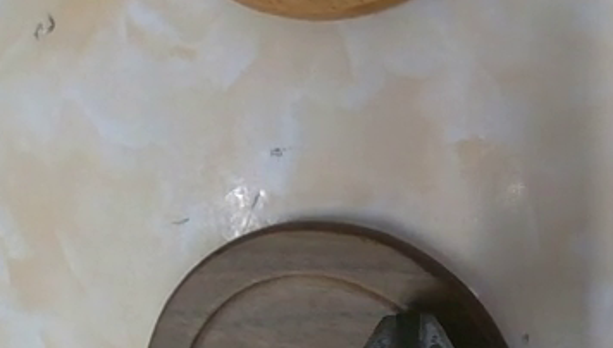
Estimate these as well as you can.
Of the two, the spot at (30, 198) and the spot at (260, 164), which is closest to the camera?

spot at (260, 164)

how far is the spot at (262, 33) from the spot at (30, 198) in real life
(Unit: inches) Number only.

2.9

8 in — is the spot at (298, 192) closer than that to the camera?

yep

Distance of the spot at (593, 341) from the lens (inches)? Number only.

5.5

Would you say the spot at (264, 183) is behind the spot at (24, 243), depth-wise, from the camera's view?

nope

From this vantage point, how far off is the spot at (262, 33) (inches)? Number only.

6.5

